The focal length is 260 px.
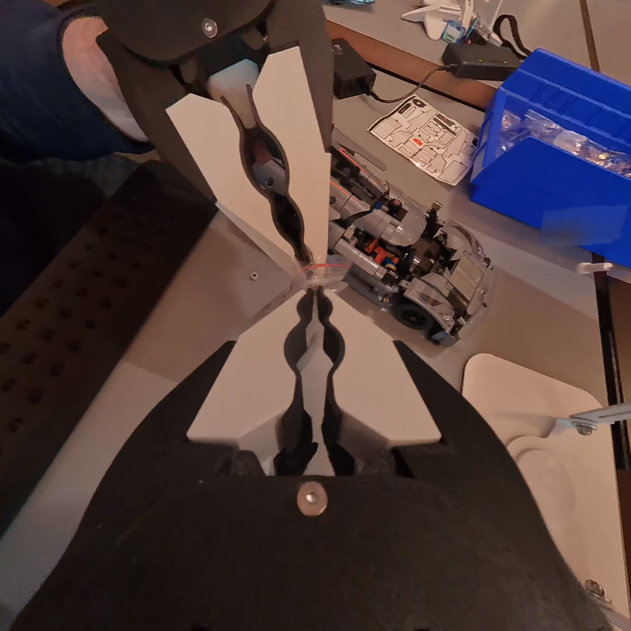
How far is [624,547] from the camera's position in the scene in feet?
0.820

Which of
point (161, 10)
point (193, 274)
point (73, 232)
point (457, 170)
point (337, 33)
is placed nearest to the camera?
point (161, 10)

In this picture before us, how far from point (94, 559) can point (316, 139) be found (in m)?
0.149

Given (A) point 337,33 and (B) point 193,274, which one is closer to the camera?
(B) point 193,274

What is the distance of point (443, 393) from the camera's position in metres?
0.076

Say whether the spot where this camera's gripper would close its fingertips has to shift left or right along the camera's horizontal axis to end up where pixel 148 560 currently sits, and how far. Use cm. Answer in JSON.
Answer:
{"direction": "left", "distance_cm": 2.7}

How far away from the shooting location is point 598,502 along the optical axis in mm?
255

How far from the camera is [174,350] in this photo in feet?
0.824

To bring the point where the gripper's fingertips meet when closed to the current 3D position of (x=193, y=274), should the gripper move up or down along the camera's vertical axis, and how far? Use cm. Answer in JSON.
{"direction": "up", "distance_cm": 2.8}

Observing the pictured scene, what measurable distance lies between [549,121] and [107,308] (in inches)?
25.38

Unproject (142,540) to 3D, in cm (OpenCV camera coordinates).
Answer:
(-2.9, 3.7, 4.4)

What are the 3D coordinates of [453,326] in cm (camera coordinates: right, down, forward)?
(14.2, 1.2, 27.2)

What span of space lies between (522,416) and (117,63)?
0.401m

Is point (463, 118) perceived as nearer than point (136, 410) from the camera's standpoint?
No

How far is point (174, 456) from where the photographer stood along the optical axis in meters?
0.060

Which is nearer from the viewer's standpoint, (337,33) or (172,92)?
(172,92)

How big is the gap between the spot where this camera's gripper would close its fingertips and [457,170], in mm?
393

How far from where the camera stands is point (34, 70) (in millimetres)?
207

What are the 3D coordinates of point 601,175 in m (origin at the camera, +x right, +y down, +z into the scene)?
(0.317, -0.155, 0.294)

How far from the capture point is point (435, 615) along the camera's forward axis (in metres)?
0.037

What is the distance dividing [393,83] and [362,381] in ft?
1.923

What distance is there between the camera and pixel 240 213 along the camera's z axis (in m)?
0.129

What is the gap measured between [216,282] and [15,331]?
0.532 ft

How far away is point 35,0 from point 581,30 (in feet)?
3.289

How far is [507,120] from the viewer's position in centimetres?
41.7

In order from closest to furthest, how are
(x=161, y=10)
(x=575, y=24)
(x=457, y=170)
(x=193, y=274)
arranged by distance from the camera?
(x=161, y=10)
(x=193, y=274)
(x=457, y=170)
(x=575, y=24)

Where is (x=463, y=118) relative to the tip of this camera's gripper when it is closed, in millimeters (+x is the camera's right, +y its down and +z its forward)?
(257, -327, 306)
